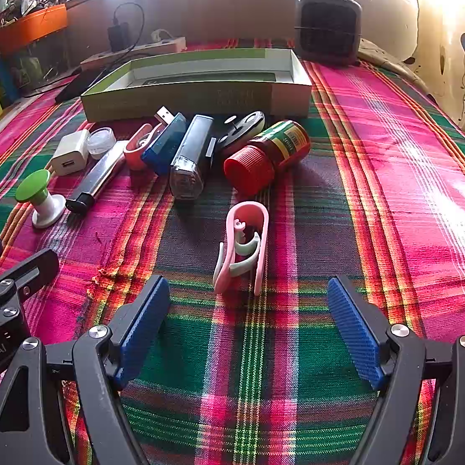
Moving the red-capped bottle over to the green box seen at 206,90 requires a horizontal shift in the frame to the left.
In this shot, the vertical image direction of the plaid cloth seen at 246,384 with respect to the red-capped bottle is down.
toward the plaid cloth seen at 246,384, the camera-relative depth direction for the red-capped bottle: closer
